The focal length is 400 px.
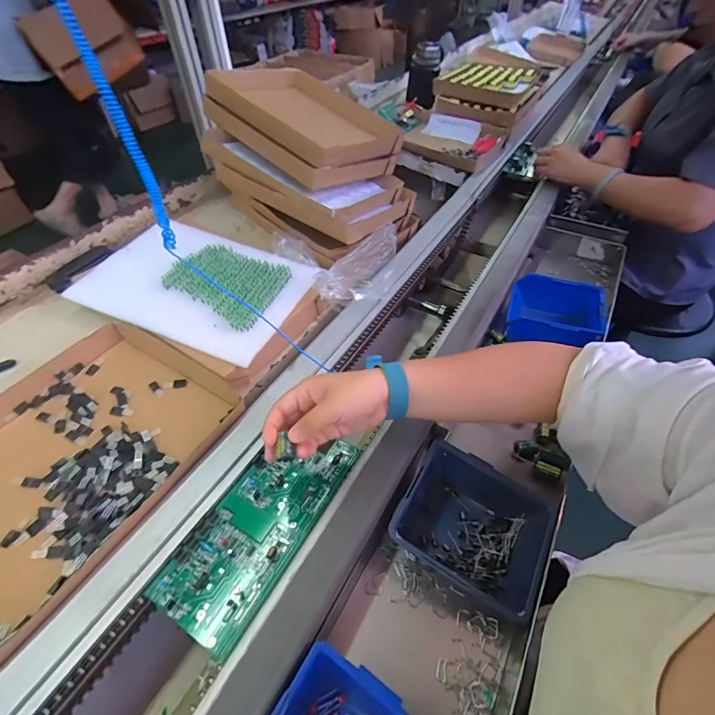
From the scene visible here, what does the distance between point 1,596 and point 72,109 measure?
7.700 ft

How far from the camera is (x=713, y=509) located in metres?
0.237

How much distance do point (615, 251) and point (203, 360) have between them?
76.0 centimetres

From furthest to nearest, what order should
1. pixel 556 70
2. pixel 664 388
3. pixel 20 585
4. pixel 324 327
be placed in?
pixel 556 70 → pixel 324 327 → pixel 20 585 → pixel 664 388

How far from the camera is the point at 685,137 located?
783 millimetres

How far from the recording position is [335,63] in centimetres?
165.5

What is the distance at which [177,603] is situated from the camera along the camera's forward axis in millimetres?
351

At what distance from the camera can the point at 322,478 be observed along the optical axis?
43.0 centimetres

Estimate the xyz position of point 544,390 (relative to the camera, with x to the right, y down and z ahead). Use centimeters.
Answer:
(18.1, 3.2, 38.7)

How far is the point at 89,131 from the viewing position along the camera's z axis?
202.1 cm

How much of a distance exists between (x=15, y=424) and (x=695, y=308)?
1.384 m

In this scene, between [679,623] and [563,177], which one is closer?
[679,623]

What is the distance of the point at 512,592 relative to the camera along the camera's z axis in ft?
1.246

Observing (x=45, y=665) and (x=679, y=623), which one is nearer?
(x=679, y=623)

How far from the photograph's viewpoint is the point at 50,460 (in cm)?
43.5

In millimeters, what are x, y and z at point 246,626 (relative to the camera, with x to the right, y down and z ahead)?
(-94, 228, 340)

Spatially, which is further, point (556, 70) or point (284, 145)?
point (556, 70)

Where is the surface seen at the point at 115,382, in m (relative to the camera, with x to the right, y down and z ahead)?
(-0.308, 0.032, 0.504)

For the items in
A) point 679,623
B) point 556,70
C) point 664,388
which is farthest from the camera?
point 556,70

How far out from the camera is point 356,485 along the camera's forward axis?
417 mm

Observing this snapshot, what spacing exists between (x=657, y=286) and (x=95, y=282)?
3.739 feet

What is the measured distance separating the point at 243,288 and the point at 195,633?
1.379 feet

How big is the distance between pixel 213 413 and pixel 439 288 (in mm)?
506
